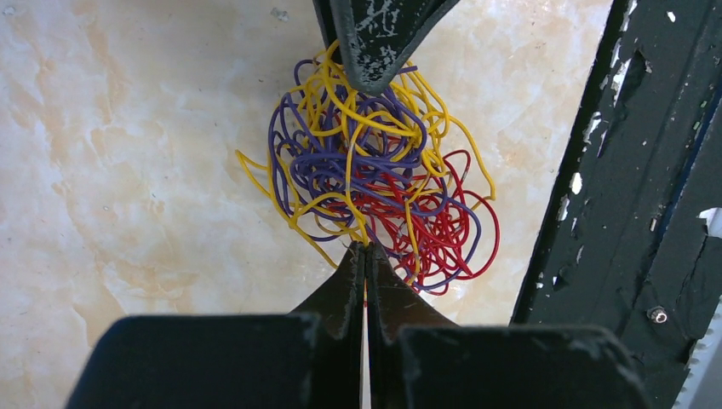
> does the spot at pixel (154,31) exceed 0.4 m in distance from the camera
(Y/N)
N
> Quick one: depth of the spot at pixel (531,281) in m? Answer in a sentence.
The camera is 0.223 m from the spot at pixel (531,281).
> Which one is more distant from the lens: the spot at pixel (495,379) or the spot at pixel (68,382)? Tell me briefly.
The spot at pixel (68,382).
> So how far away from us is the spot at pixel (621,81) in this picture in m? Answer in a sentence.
Its depth is about 0.195 m.
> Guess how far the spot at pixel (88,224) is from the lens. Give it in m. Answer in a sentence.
Its depth is about 0.202 m.
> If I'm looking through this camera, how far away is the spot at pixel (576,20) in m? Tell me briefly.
Close to 0.189 m.
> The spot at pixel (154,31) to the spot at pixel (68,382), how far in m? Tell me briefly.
Close to 0.215 m.
